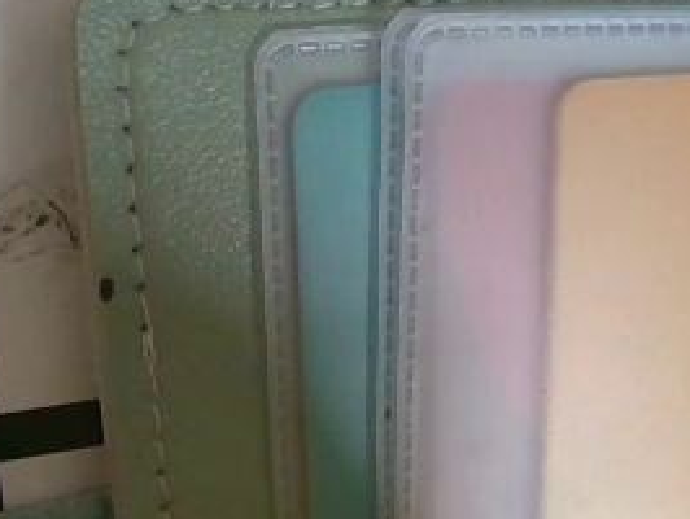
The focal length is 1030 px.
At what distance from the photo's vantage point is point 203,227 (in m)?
0.08

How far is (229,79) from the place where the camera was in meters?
0.08

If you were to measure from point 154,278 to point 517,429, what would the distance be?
0.04 metres

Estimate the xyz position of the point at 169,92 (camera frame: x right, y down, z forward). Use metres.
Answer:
(-0.013, -0.012, 0.076)

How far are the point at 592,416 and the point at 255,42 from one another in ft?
0.15

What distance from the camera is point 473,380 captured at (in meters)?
0.09

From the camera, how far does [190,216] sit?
3.08 inches

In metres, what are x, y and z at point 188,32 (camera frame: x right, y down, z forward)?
(-0.011, -0.017, 0.076)

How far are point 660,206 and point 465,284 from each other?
20 mm

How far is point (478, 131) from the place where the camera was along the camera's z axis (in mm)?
82

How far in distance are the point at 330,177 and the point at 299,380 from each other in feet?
0.05

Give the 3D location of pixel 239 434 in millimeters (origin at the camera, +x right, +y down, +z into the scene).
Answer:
(-8, 14, 83)

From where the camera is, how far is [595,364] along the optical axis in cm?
9.2

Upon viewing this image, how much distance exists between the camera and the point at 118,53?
7.6 cm

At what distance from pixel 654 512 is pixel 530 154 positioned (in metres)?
0.04

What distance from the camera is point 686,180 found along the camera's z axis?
91mm

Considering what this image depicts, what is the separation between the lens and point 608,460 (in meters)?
0.10

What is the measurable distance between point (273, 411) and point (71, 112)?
2.8 cm
